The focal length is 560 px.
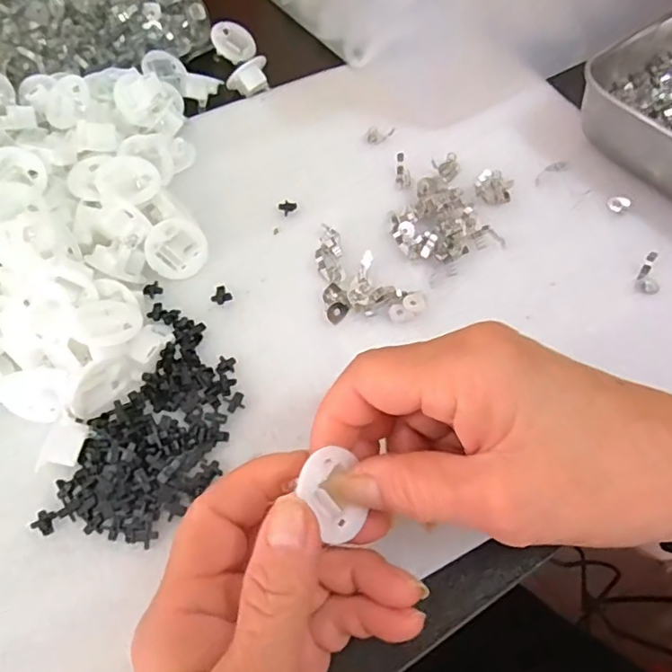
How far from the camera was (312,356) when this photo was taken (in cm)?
28.8

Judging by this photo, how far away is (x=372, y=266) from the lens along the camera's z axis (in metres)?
0.31

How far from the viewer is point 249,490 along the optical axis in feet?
0.67

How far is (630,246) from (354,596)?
24.1cm

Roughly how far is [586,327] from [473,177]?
0.373 feet

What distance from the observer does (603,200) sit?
1.084 ft

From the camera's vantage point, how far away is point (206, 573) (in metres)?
0.19

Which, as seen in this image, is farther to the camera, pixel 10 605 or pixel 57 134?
pixel 57 134

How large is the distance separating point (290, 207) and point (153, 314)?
4.04 inches

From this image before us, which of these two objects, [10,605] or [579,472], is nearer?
[579,472]

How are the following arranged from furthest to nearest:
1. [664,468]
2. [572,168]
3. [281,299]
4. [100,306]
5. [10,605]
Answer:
[572,168]
[281,299]
[100,306]
[10,605]
[664,468]

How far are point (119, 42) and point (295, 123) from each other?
139 mm

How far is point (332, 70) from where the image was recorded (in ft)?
1.31

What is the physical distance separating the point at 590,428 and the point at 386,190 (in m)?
0.22

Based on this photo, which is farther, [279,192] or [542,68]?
[542,68]

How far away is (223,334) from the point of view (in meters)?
0.29

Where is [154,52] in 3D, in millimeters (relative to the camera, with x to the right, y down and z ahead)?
(-128, -200, 398)

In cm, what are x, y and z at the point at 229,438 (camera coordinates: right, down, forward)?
(-5.0, 4.9, 26.6)

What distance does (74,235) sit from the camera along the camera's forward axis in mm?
299

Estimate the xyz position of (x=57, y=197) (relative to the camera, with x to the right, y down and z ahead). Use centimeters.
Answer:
(-15.4, -7.7, 31.2)

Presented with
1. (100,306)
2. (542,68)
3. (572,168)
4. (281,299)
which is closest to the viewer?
(100,306)

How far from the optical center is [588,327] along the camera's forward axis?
29.2 centimetres

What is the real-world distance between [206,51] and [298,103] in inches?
3.99
